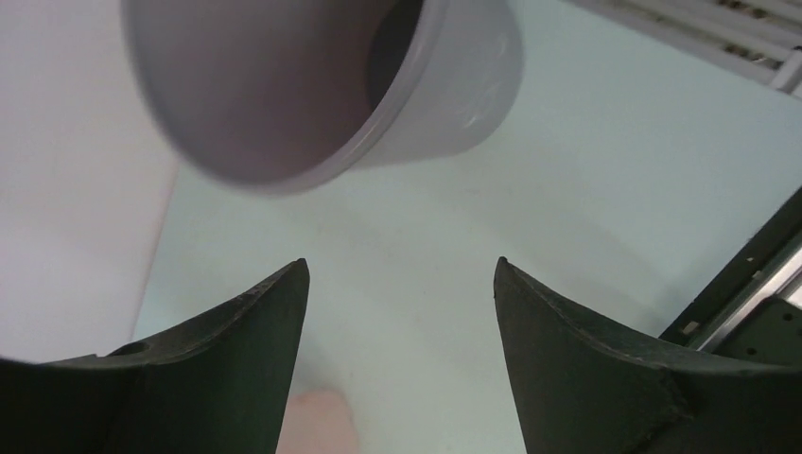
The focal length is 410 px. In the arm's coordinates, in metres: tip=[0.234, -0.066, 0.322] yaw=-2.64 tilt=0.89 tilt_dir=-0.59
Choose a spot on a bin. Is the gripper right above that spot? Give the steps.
Bin: pixel (435, 104)
Where the gripper would land: (550, 209)
Gap right in the image ≈ -0.041 m
Gap up in the image ≈ 0.081 m
Image right, in the arm's axes = (cos(yaw), sin(yaw)) = (cos(-2.64), sin(-2.64)) = (-0.877, -0.481)
Image up, in the arm's axes = (-sin(yaw), cos(yaw)) = (0.481, -0.877)
Move = gap right * image right + gap up * image up = -0.041 * (-0.877, -0.481) + 0.081 * (0.481, -0.877) = (0.075, -0.051) m
New position = tip + move = (0.234, -0.066) + (0.075, -0.051) = (0.309, -0.117) m
Distance to move = sqrt(0.075^2 + (-0.051)^2) = 0.091 m
Lined up (within 0.02 m)? 0.091 >= 0.02, so no
